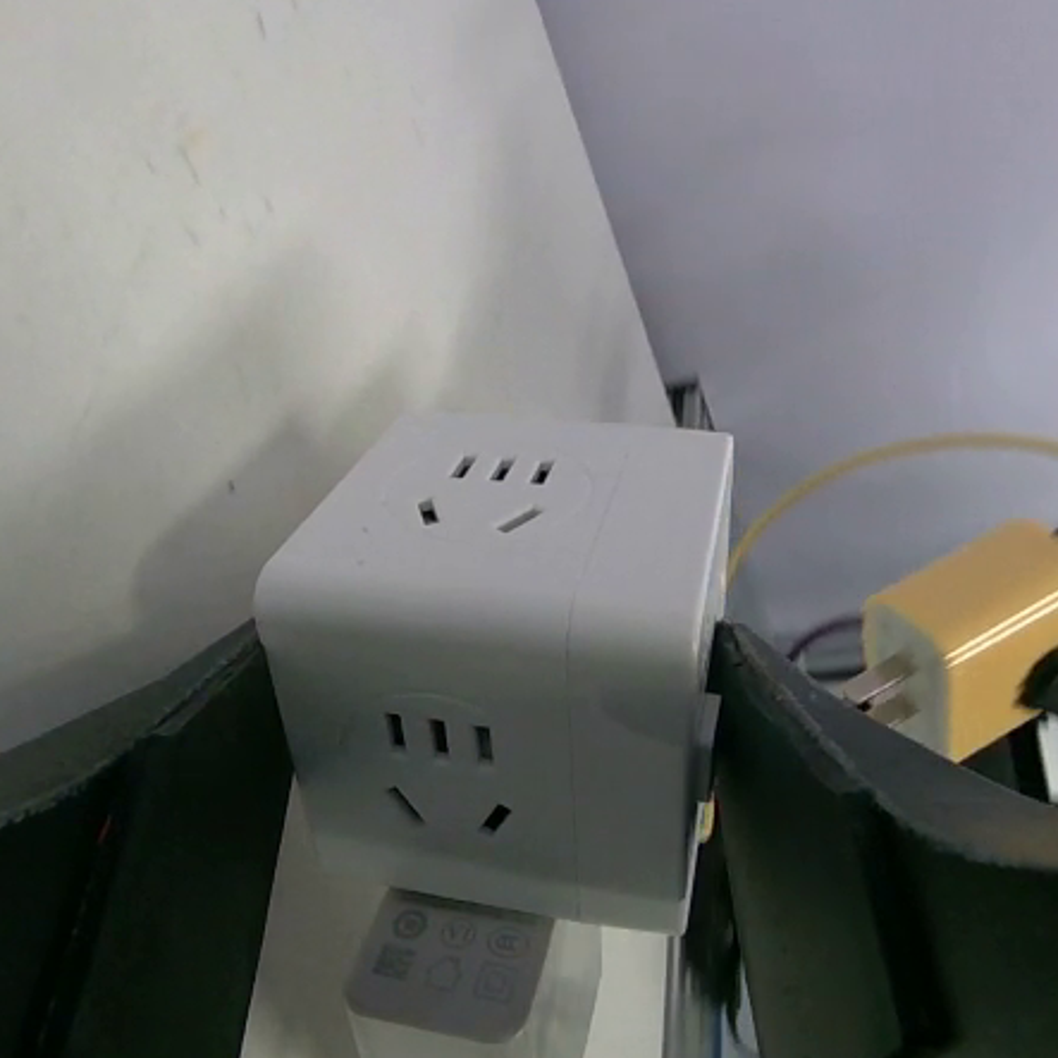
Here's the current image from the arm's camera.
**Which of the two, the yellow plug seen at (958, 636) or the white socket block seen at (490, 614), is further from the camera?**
the yellow plug

